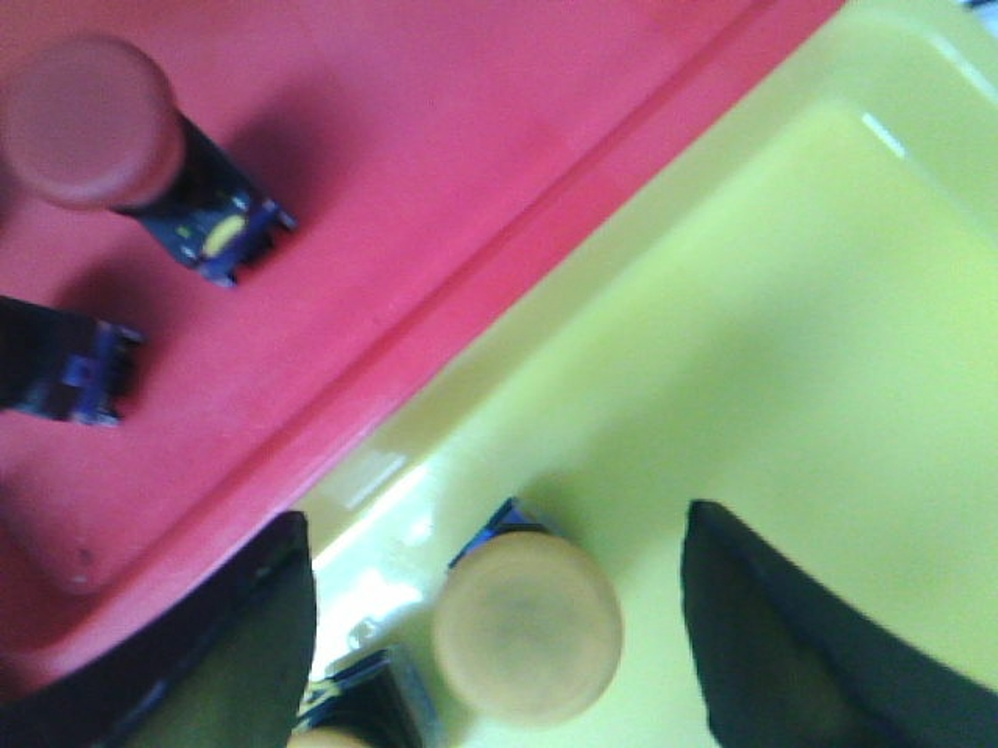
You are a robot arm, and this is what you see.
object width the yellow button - 3.8 centimetres
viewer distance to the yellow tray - 22.9 centimetres
